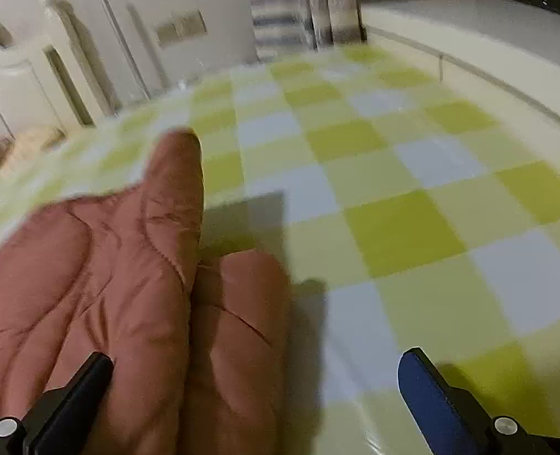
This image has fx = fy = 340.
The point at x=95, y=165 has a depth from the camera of 37 cm.
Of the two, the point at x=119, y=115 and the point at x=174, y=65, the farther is the point at x=174, y=65.
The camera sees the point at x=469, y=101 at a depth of 28 cm.
